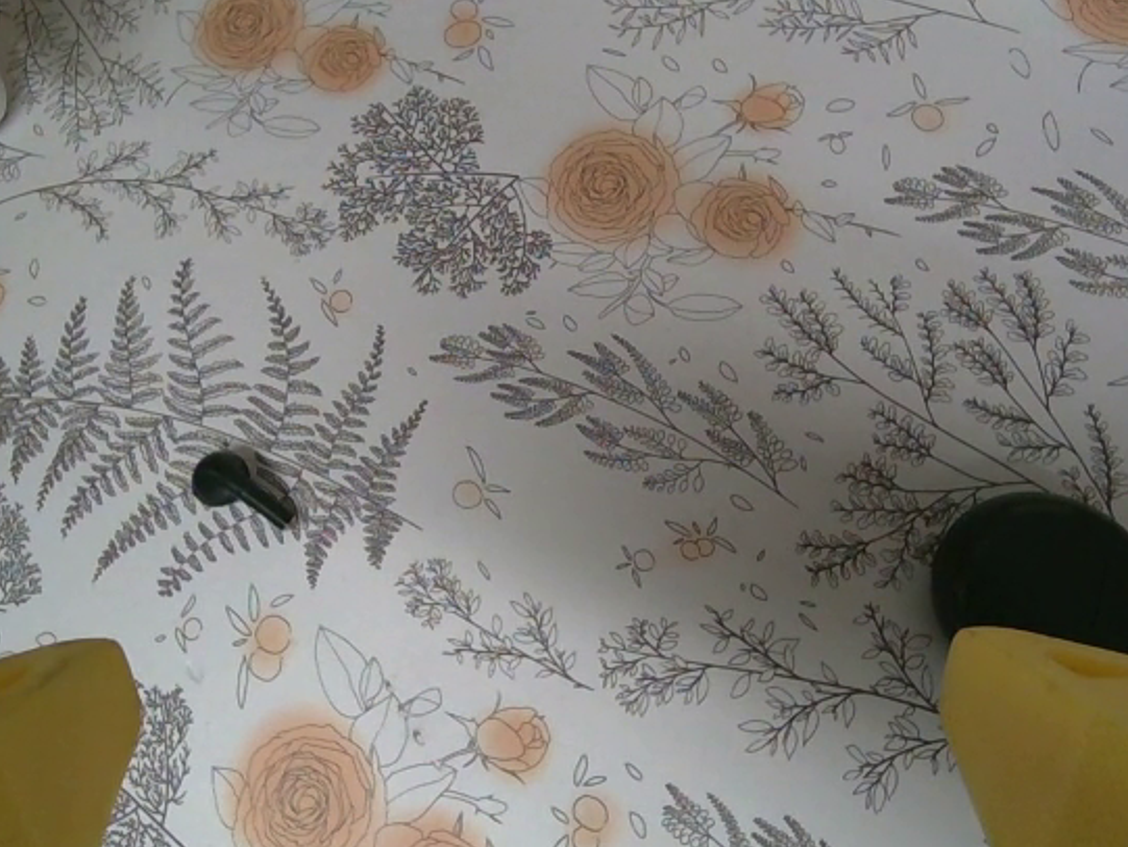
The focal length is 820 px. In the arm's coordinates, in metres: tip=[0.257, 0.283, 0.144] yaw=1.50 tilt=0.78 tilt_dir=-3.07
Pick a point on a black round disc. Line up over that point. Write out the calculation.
Black round disc: at (1045, 574)
Going straight down, the gripper lands at: (605, 655)
Offset right in the image ≈ 0.106 m
Offset up in the image ≈ 0.016 m
Image right, in the arm's axes = (cos(yaw), sin(yaw)) = (cos(1.50), sin(1.50)) = (0.071, 0.997)
Image up, in the arm's axes = (-sin(yaw), cos(yaw)) = (-0.997, 0.071)
Move = offset right × image right + offset up × image up = 0.106 × (0.071, 0.997) + 0.016 × (-0.997, 0.071) = (-0.008, 0.107) m
New position = tip + move = (0.257, 0.283) + (-0.008, 0.107) = (0.249, 0.390) m
Length of the move = √((-0.008)² + 0.107²) = 0.107 m
Lined up to begin with (within 0.02 m)? 0.107 ≥ 0.02, so no
